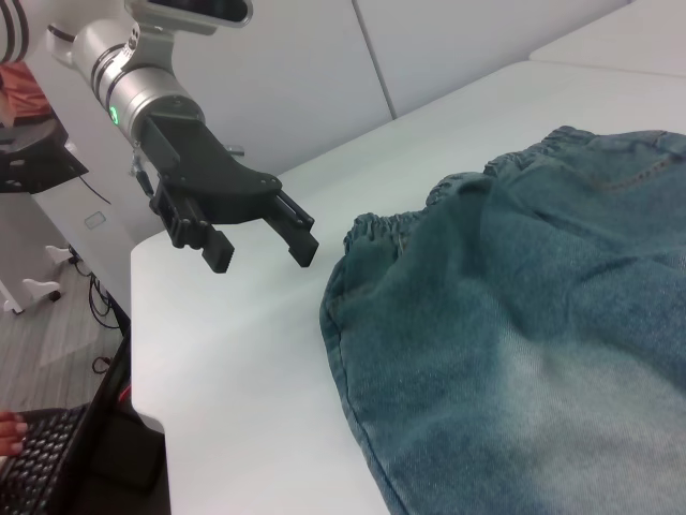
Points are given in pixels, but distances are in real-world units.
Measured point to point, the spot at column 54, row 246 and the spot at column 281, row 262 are 119.3 inches apart.
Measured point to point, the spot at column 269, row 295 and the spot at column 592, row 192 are 11.2 inches apart.
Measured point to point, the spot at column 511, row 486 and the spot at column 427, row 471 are 1.7 inches apart.
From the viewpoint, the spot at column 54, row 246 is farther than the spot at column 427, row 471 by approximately 117.6 inches.
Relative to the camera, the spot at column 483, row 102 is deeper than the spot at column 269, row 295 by 9.9 inches.
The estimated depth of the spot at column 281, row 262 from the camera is 25.1 inches.
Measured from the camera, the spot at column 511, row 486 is 11.7 inches away.
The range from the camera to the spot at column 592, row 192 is 18.4 inches.
